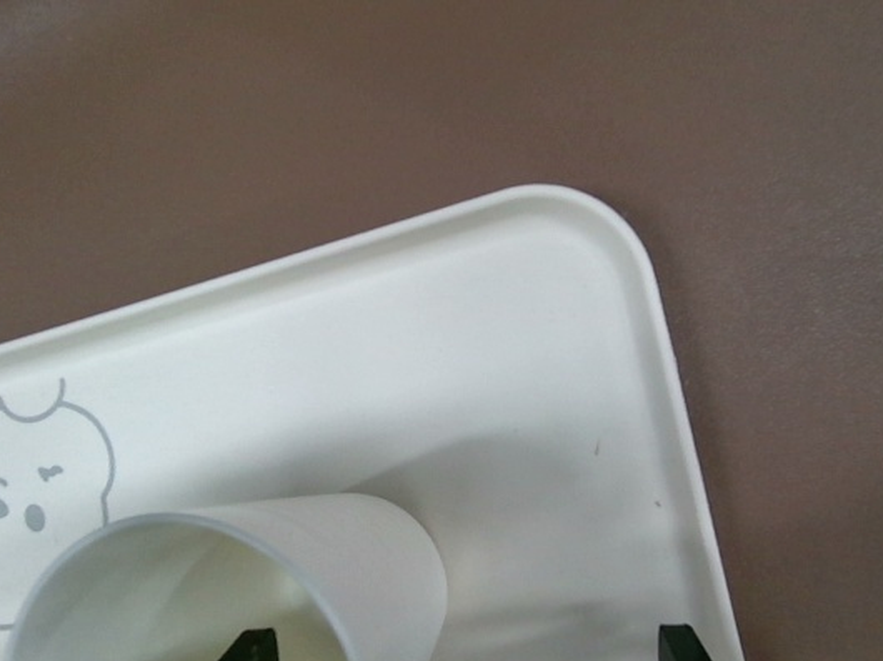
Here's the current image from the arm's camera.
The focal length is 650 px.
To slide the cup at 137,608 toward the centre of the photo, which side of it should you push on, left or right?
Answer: left
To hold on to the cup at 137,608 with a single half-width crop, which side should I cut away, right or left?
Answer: right
